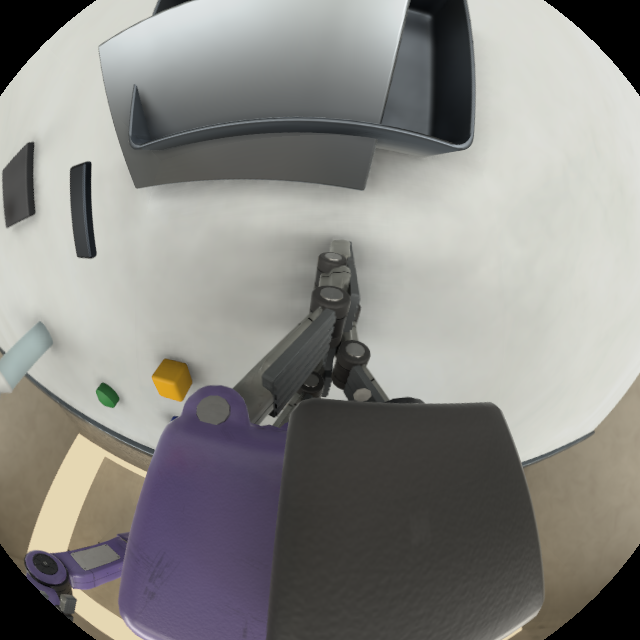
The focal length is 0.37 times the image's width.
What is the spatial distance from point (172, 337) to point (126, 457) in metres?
6.016

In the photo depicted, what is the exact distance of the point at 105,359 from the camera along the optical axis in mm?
229

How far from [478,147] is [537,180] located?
6.4cm

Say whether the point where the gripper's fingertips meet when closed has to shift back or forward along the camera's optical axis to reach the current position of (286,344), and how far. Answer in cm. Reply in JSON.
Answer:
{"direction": "back", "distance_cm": 8.9}

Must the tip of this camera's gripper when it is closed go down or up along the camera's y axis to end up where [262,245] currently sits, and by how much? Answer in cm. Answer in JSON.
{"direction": "up", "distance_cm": 3.8}

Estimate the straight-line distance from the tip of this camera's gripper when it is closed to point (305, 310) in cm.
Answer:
3.1

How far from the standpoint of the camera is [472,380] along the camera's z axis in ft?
0.705

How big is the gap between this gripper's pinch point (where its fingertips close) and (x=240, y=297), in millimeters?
72

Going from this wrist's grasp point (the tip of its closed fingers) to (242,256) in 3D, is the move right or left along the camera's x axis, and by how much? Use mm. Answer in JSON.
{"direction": "left", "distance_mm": 63}

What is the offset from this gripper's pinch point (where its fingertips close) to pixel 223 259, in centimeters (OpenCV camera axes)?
(-7.8, -3.1, 0.3)

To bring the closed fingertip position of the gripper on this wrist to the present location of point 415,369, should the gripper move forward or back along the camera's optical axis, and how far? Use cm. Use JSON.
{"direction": "forward", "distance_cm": 5.2}

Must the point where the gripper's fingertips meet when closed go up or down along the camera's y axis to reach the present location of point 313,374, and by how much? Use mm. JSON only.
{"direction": "down", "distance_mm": 42}

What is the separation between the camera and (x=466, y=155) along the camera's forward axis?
0.107 metres

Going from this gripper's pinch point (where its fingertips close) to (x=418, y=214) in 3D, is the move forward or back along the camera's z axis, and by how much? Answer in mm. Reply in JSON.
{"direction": "back", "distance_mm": 20}

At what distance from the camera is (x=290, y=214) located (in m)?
0.139

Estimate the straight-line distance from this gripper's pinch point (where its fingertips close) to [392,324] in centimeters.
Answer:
5.7

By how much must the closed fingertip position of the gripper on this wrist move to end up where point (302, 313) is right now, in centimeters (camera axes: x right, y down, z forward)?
(-2.2, 0.8, 2.4)

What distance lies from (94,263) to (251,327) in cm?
18.5

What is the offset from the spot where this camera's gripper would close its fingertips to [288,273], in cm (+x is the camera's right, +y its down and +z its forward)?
(-3.1, -2.0, 0.7)

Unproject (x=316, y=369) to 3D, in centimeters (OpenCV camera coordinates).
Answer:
(-0.2, 2.8, 12.9)
